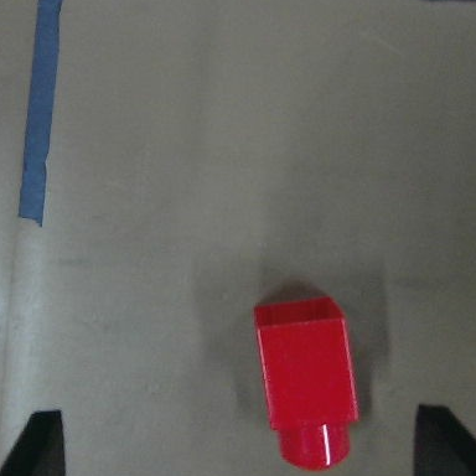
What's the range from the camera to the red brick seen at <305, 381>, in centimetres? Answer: 19.8 centimetres or so.
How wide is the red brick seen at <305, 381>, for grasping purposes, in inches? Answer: roughly 1.2 inches
